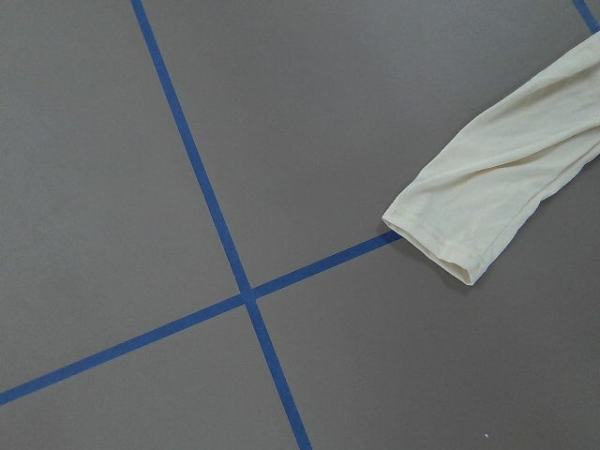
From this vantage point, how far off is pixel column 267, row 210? 0.400 meters or so.
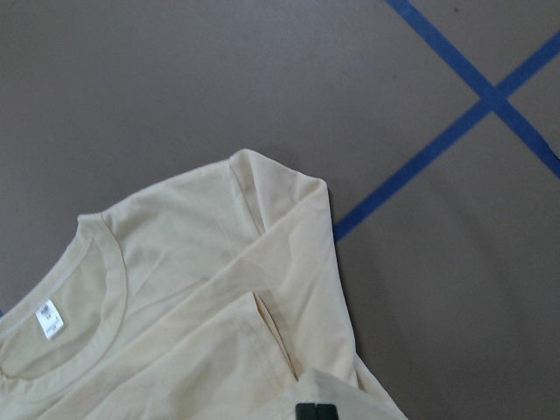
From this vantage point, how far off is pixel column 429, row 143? 0.261 meters or so.
